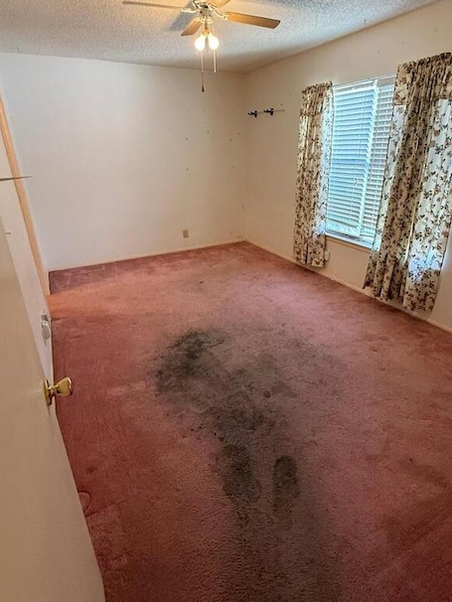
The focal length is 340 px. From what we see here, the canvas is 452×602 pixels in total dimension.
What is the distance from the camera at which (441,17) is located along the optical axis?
2.25m

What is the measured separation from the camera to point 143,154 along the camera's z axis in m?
4.29

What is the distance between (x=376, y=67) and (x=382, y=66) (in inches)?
2.4

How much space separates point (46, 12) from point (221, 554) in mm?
3466

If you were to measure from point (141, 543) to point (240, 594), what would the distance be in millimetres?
420

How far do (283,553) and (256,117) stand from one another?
4.67 m

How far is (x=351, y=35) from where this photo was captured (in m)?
2.92

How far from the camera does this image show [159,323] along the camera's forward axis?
2999 mm

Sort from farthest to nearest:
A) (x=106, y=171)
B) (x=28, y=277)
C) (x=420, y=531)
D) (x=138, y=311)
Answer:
1. (x=106, y=171)
2. (x=138, y=311)
3. (x=28, y=277)
4. (x=420, y=531)

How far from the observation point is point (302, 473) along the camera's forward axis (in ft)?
5.29

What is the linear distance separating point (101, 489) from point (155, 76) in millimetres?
4384

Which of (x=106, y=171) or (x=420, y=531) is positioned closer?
(x=420, y=531)

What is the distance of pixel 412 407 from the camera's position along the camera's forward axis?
6.42 ft

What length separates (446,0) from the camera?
86.1 inches

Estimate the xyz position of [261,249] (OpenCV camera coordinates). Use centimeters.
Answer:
(53, -76, 489)

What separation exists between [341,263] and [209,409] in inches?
93.4

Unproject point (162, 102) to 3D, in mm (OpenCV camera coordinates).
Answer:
(-797, -2519, 4202)

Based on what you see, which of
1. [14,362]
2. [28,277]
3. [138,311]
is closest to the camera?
[14,362]

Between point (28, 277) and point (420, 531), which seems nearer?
point (420, 531)

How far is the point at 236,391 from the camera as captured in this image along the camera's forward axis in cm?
215

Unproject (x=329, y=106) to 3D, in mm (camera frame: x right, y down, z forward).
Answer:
(1052, -1976, 3293)

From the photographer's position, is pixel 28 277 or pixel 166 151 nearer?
pixel 28 277

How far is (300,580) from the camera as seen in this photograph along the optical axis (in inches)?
48.5
